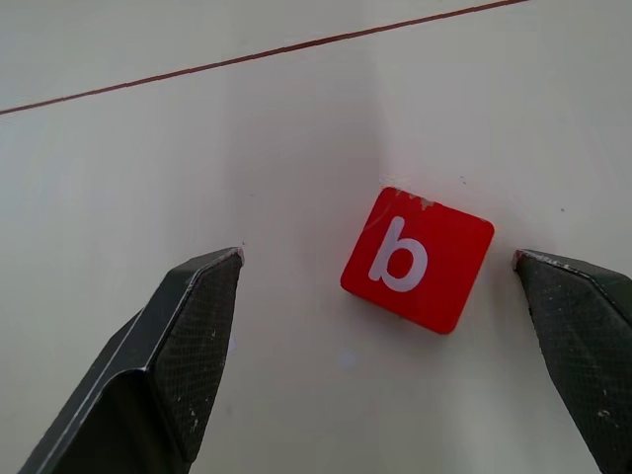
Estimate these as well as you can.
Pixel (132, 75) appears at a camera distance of 14.0cm.
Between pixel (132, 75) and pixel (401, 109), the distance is 9.7cm.
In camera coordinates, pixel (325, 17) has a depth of 12.9cm.
